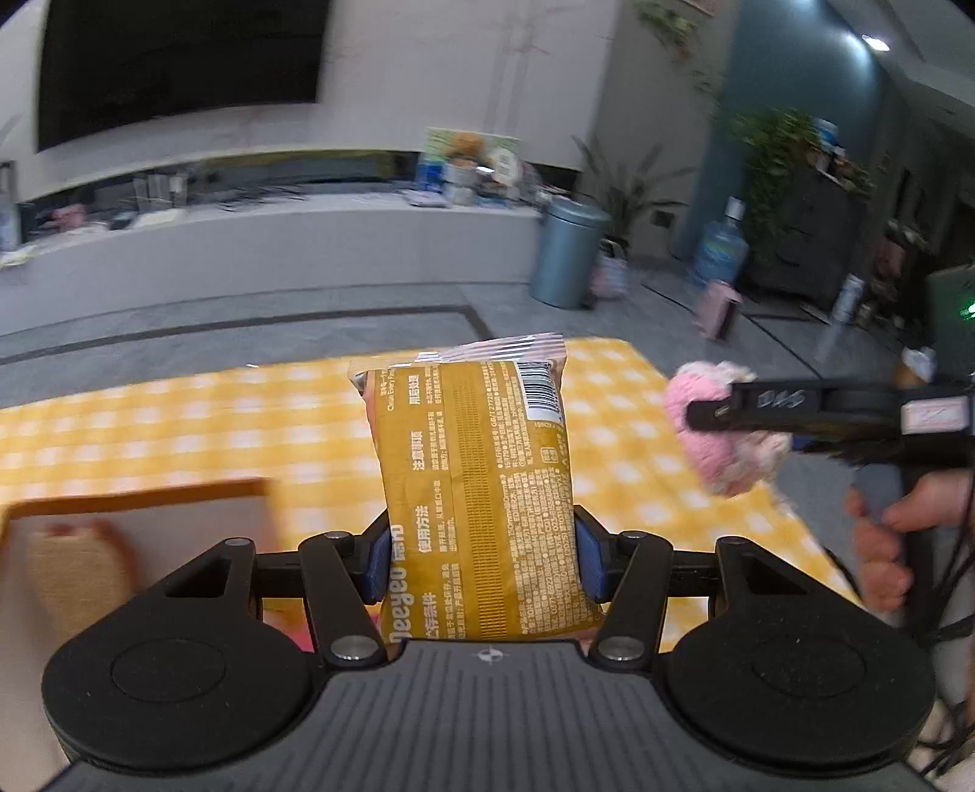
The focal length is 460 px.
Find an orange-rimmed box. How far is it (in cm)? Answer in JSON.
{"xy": [134, 523], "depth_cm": 20.6}
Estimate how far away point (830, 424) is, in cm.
13.9
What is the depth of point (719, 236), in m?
2.139
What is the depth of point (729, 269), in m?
2.185
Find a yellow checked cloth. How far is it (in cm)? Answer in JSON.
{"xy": [182, 439], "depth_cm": 37.0}
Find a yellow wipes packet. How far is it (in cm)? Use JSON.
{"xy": [481, 487], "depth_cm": 12.8}
